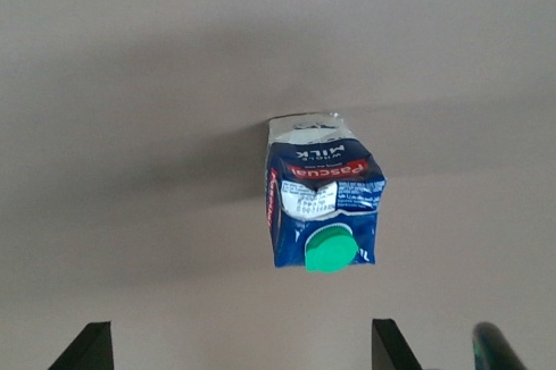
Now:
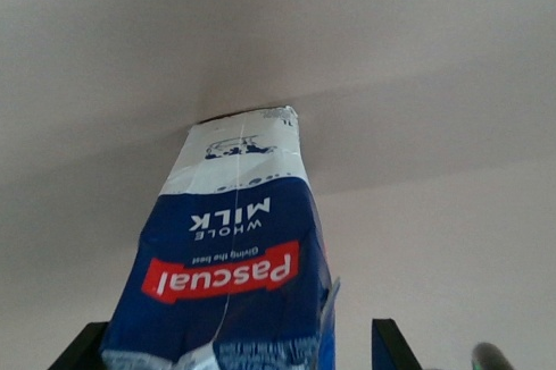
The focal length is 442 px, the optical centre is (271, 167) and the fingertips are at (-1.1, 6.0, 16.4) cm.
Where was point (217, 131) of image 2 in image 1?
[294, 119]
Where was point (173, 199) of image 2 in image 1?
[282, 145]
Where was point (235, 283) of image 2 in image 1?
[332, 174]
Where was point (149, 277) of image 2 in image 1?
[288, 169]
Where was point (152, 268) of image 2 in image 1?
[288, 167]
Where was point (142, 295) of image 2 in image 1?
[289, 174]
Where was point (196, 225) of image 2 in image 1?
[300, 155]
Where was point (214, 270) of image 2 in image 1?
[319, 170]
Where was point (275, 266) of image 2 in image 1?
[353, 168]
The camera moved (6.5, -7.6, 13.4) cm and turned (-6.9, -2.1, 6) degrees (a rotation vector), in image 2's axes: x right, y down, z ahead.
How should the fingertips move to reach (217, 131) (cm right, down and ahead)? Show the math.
Match in image 1: (294, 119)
Lens distortion: small
With the camera's turn undone = (294, 119) rotated by (6.9, 2.1, -6) degrees = (303, 61)
Disparity in x = 303 − 217 = 86 px
Pixels from centre = 303 − 271 = 32 px
Depth = (focal length × move right − pixels from centre × move ahead) / disparity = (442 × 6.5 − 32 × 13.4) / 86 = (2873 − 428.8) / 86 = 2444.2 / 86 = 28.4 cm
Right of the camera = (x − centre x) × depth / focal length = (217 − 271) × 28.4 / 442 = -3.5 cm
Down from the camera = (y − centre y) × depth / focal length = (131 − 167) × 28.4 / 442 = -2.3 cm
From the fingertips = (right, down, depth) − fingertips = (-3.5, -2.3, 28.4) − (-1.1, 6.0, 16.4) = (-2.4, -8.3, 12.0) cm
Is that point where the fingertips would close? no
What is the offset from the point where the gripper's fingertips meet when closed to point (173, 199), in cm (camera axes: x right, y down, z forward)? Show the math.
Match in image 1: (282, 145)
Lens distortion: small
With the camera's turn undone = (282, 145) rotated by (6.9, 2.1, -6) degrees = (293, 89)
Disparity in x = 293 − 173 = 120 px
Pixels from centre = 293 − 271 = 22 px
Depth = (focal length × move right − pixels from centre × move ahead) / disparity = (442 × 6.5 − 22 × 13.4) / 120 = (2873 − 294.8) / 120 = 2578.2 / 120 = 21.5 cm
Right of the camera = (x − centre x) × depth / focal length = (173 − 271) × 21.5 / 442 = -4.8 cm
Down from the camera = (y − centre y) × depth / focal length = (199 − 167) × 21.5 / 442 = 1.6 cm
From the fingertips = (right, down, depth) − fingertips = (-4.8, 1.6, 21.5) − (-1.1, 6.0, 16.4) = (-3.7, -4.4, 5.1) cm
Is that point where the fingertips would close? no
